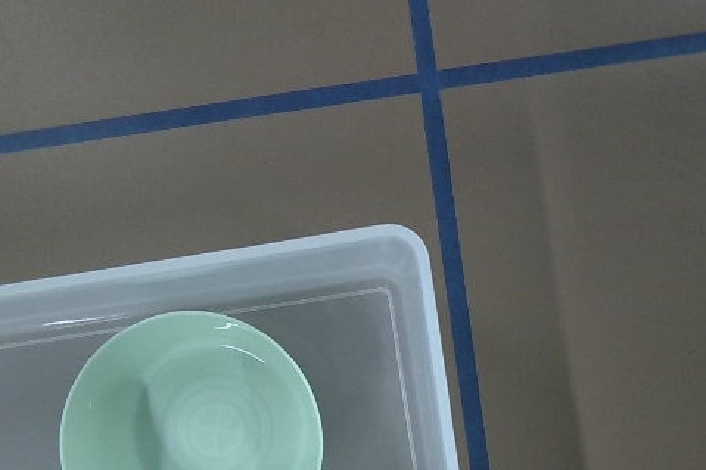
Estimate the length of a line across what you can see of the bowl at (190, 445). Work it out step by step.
Actual span ≈ 12.0 cm
Edges: (61, 444), (322, 444)
Apparent span = 322 - 61 = 261 px
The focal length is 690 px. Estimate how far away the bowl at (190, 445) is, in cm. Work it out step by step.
Distance = focal length × actual span / apparent span = 690 × 12.0 / 261 = 31.7 cm
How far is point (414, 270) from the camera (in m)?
0.26
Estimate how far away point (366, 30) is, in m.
0.35
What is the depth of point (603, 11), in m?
0.34
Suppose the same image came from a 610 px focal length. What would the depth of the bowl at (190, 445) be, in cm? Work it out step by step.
Distance = focal length × actual span / apparent span = 610 × 12.0 / 261 = 28.0 cm
